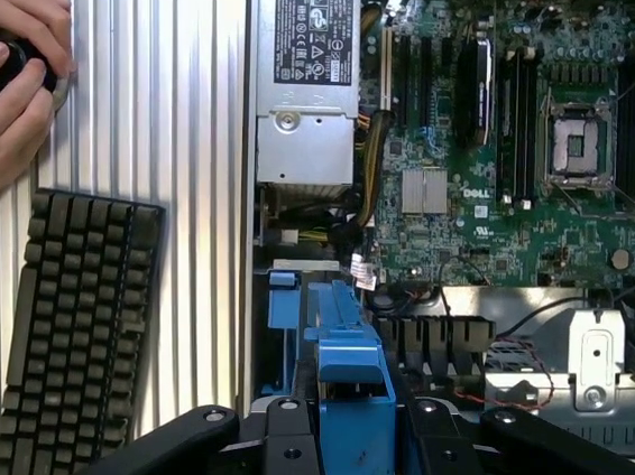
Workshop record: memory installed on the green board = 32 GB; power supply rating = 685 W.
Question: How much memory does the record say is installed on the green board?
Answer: 32 GB

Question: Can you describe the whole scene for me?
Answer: An opened computer case shows its green circuit board, a metal power supply and some blue plastic parts, with a dark gripper reaching in from the bottom edge. To the left, a black keyboard rests on a ridged, silvery surface. Part of someone's hands holding a dark object can be seen in the upper left corner.

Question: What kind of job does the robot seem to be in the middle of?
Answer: It seems to be working on the inside of an opened desktop computer.

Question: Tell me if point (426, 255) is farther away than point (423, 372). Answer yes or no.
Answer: yes

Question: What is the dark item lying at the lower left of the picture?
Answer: It is a black computer keyboard.

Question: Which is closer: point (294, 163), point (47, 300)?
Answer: point (294, 163)

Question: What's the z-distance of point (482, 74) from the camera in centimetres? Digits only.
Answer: 37.1

